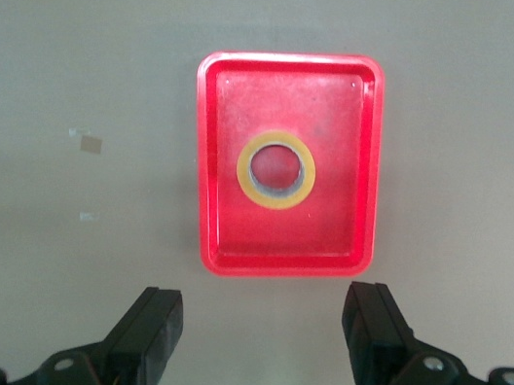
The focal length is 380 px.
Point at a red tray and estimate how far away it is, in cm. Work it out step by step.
Position in the image: (290, 121)
Edge pixels: (290, 54), (290, 275)
Size in pixels = 275 - 54 = 221 px
Physical size ~ 33.1 cm
Depth = focal length * physical size / size in pixels = 380 * 33.1 / 221 = 56.9 cm
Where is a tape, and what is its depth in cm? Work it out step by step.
Position in the image: (275, 198)
Edge pixels: (275, 130), (275, 208)
Size in pixels = 208 - 130 = 78 px
Physical size ~ 11.1 cm
Depth = focal length * physical size / size in pixels = 380 * 11.1 / 78 = 54.1 cm
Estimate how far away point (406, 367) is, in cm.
14.3
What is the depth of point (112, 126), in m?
0.557
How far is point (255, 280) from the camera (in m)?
0.613
